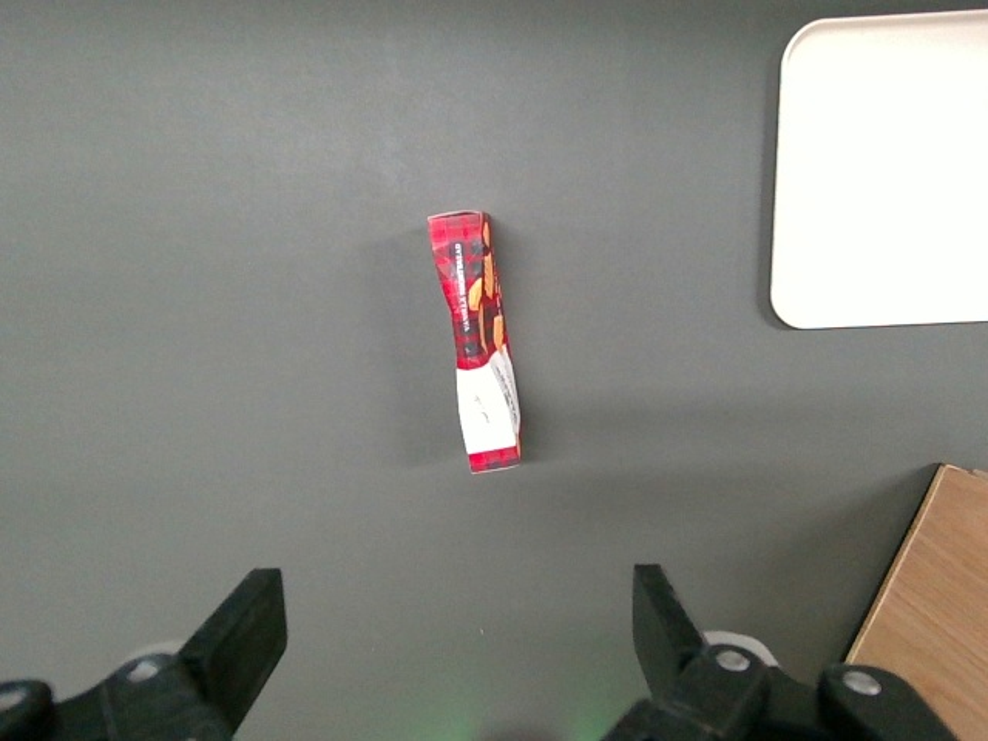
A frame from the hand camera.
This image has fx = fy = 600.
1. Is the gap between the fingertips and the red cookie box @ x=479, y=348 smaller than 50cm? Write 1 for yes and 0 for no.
1
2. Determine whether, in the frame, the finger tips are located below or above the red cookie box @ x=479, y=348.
below
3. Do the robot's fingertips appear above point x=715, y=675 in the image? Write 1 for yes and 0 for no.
1
